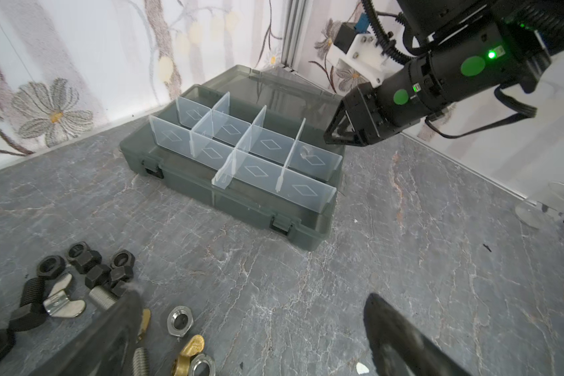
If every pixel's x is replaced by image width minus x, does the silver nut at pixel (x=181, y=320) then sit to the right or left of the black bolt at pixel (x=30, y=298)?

Left.

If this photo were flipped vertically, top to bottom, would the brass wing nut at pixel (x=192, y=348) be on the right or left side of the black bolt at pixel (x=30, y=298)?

Right.

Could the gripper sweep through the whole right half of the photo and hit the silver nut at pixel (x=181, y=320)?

No.

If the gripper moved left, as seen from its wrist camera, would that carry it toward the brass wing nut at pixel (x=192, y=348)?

Yes.

